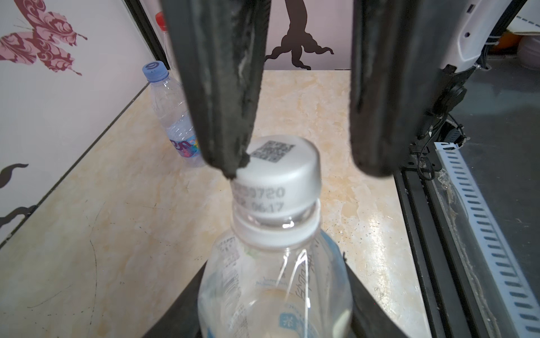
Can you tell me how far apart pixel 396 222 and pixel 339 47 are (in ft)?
1.763

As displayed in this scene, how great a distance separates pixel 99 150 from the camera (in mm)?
467

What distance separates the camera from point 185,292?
70 millimetres

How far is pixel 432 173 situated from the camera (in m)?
0.343

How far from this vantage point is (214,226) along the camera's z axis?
1.084 ft

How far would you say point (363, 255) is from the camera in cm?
28.4

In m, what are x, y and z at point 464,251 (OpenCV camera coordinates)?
(0.280, 0.123, 0.275)

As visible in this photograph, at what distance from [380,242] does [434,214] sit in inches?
4.28

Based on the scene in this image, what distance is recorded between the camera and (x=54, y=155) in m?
0.443

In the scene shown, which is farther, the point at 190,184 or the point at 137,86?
the point at 137,86

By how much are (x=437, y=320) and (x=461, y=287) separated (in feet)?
0.190

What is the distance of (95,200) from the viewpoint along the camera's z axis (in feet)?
1.261

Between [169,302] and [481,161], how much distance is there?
22.95 inches

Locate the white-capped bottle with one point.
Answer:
(277, 295)

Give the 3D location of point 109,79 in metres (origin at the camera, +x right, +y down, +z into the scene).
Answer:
(-0.477, -0.225, 0.552)

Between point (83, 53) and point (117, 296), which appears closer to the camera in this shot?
point (117, 296)

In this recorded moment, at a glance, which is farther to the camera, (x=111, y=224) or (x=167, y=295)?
(x=111, y=224)

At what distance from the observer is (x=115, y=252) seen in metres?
0.319
